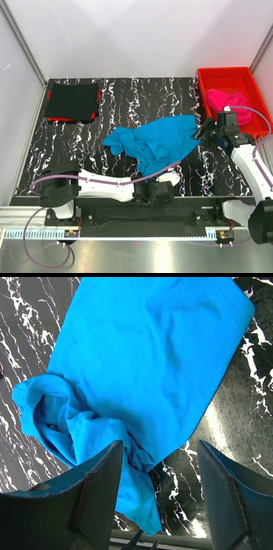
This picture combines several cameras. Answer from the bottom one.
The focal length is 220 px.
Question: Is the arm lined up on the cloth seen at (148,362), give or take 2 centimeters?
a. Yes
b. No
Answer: b. No

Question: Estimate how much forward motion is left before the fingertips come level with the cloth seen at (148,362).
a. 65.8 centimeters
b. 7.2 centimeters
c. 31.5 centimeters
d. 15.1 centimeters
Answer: d. 15.1 centimeters

